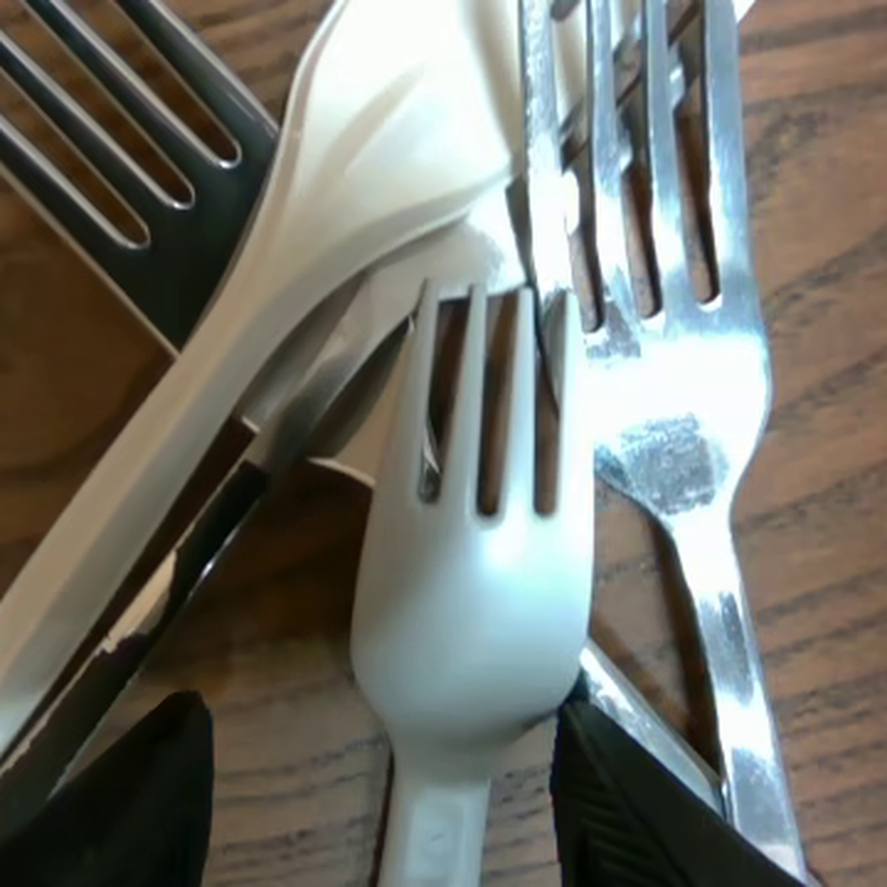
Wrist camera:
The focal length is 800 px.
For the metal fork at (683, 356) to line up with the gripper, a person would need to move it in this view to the left.
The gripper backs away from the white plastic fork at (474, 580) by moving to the left.
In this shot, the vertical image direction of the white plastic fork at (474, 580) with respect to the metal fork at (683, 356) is down.
